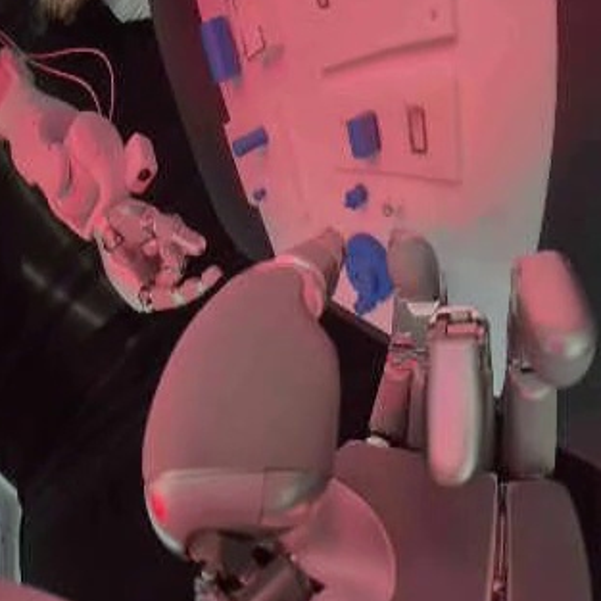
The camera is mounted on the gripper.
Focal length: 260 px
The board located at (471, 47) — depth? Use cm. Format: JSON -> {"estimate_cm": 8.7}
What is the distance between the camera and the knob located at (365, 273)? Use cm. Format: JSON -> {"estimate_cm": 22.9}
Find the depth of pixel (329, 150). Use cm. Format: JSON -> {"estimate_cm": 20.3}
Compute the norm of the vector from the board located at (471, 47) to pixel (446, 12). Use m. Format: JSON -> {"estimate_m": 0.019}
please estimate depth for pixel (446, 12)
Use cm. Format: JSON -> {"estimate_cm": 8.4}
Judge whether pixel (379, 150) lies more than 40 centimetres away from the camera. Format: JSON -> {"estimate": false}
